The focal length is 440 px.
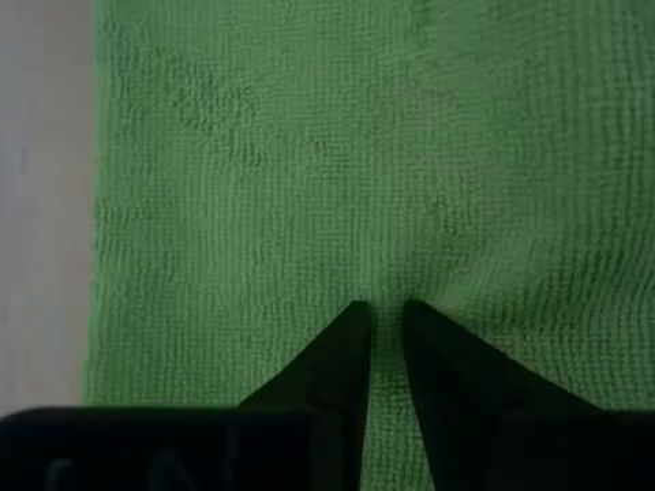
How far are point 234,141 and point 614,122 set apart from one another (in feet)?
0.287

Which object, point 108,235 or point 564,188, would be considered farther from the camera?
point 108,235

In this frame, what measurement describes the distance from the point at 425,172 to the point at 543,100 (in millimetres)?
30

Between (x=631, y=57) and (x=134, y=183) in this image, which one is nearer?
(x=631, y=57)

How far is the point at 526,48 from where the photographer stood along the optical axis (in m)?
0.094

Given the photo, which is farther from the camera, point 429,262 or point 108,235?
point 108,235

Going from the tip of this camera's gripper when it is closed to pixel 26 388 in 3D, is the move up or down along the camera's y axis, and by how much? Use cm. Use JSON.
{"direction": "down", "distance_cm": 2.4}

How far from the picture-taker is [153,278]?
4.75 inches

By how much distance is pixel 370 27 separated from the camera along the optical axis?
103 mm

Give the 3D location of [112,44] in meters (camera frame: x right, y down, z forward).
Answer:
(-0.057, -0.054, 0.121)

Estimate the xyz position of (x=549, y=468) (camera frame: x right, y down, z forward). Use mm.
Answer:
(22, 23, 43)

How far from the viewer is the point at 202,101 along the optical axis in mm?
115

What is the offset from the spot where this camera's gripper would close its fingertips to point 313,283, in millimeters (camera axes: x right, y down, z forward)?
(-20, -11, 1)

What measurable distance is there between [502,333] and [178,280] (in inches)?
3.26

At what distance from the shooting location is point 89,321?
0.417ft

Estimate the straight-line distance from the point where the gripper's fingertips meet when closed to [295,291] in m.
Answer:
0.026

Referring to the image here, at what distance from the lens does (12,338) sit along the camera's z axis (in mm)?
141

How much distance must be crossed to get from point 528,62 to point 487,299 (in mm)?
53

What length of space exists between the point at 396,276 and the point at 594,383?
0.049 meters

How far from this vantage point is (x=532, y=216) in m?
0.095

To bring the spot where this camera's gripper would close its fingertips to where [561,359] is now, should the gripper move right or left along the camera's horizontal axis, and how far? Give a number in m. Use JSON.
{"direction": "right", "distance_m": 0.035}

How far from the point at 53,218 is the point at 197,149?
0.173 feet

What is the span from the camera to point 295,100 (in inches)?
4.30

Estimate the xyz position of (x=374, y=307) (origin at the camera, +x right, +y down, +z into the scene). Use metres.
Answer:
(0.011, 0.015, 0.105)

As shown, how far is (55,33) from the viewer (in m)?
0.131
